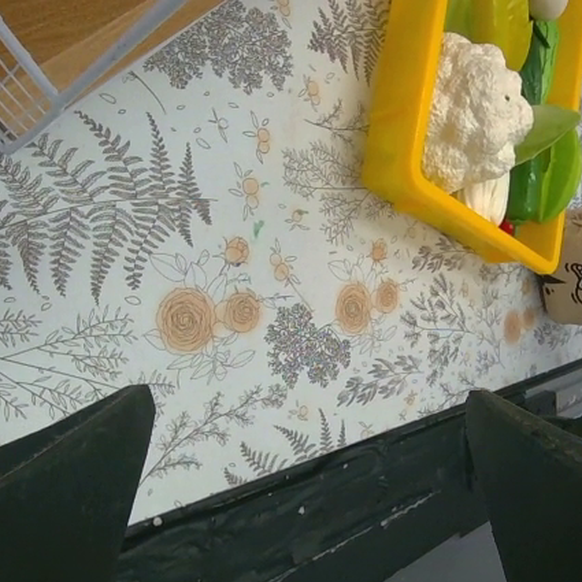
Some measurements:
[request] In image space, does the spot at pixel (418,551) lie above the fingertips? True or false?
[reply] False.
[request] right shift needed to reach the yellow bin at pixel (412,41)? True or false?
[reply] True
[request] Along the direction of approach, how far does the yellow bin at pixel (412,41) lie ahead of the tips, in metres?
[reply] 0.332 metres more.
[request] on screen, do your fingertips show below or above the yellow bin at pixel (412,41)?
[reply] In the photo, the fingertips are below the yellow bin at pixel (412,41).
